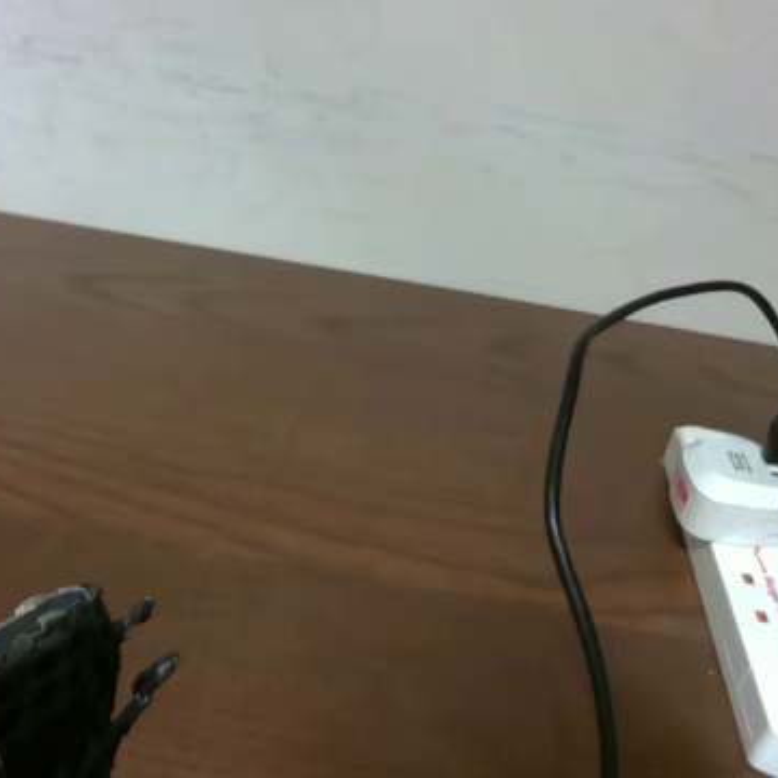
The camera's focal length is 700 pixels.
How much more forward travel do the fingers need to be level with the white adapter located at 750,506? approx. 20.7 centimetres
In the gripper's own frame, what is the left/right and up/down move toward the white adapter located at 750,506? right 14.1 centimetres and down 11.8 centimetres
